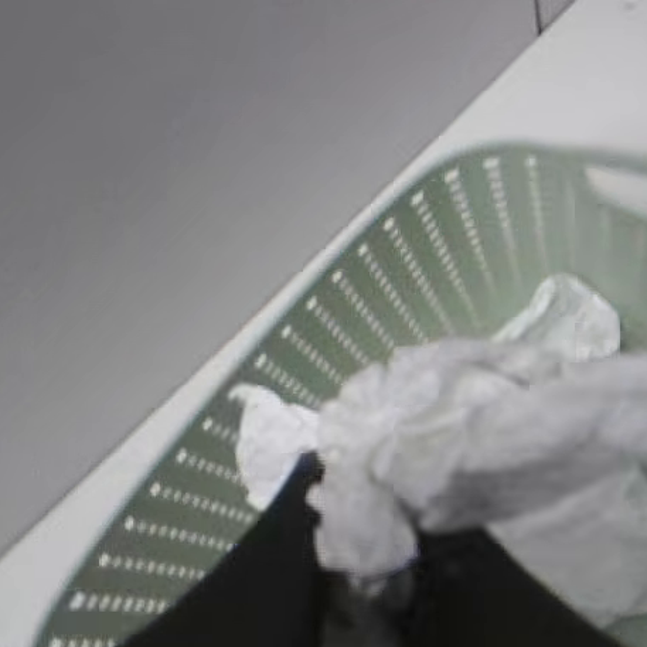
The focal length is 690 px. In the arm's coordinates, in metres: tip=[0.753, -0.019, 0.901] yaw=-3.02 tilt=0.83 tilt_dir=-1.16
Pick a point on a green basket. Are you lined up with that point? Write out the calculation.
Green basket: at (453, 258)
Where the gripper would land, going straight down: (474, 574)
Offset right in the image ≈ 0.005 m, ignoring height (the point only appears left of the landing spot because of the viewpoint)
Offset up in the image ≈ 0.096 m
Image right, in the arm's axes = (cos(yaw), sin(yaw)) = (cos(-3.02), sin(-3.02)) = (-0.993, -0.121)
Image up, in the arm's axes = (-sin(yaw), cos(yaw)) = (0.121, -0.993)
Move = offset right * image right + offset up * image up = 0.005 * (-0.993, -0.121) + 0.096 * (0.121, -0.993) = (0.007, -0.096) m
Target = tip + move = (0.753, -0.019) + (0.007, -0.096) = (0.760, -0.115) m
Length of the move = sqrt(0.007^2 + (-0.096)^2) = 0.096 m
Lined up (within 0.02 m)? 0.096 >= 0.02, so no
